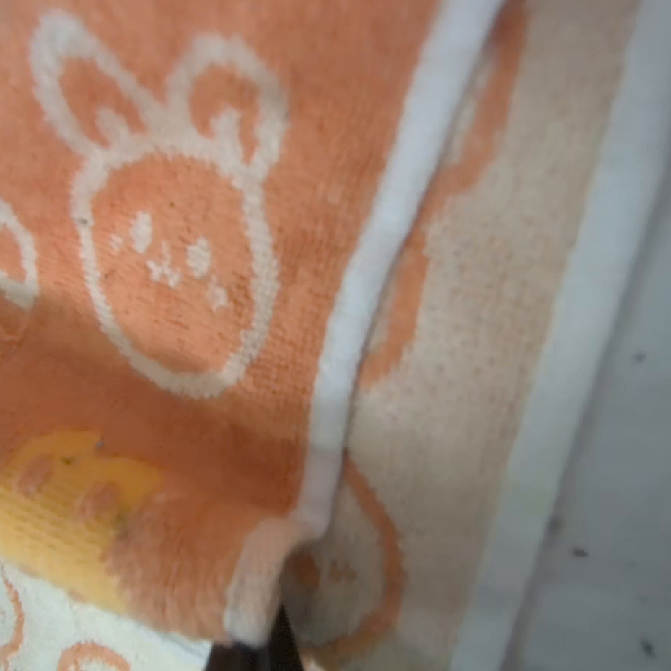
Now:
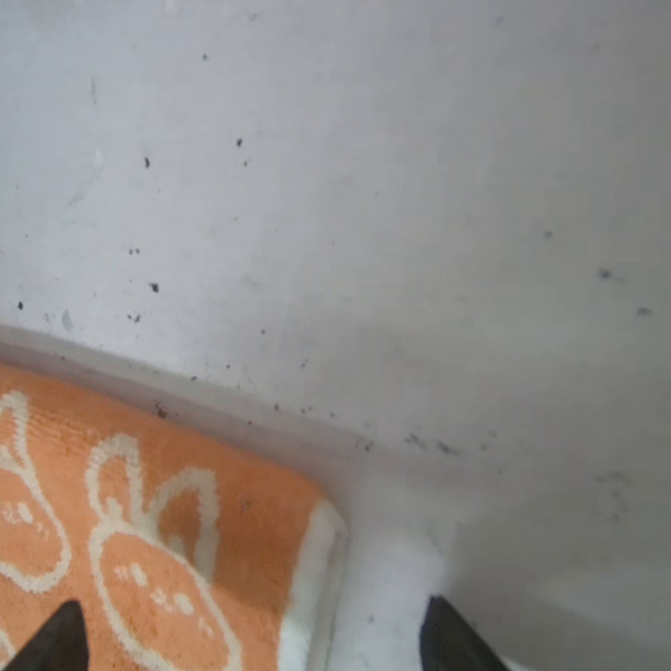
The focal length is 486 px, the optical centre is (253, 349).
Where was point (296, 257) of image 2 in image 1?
out of view
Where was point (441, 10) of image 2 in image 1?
out of view
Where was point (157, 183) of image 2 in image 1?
out of view
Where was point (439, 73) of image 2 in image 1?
out of view
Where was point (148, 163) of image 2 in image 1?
out of view
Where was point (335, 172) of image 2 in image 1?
out of view
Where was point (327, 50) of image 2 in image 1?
out of view
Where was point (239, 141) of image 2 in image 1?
out of view
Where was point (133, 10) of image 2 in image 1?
out of view
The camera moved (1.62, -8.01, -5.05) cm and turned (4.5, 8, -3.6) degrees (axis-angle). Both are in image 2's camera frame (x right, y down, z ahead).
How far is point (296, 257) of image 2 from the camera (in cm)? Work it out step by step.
Match in image 1: out of view, so can't triangulate
Depth ≈ 10.6 cm
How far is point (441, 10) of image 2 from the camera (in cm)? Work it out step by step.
Match in image 1: out of view, so can't triangulate
Depth ≈ 8.8 cm
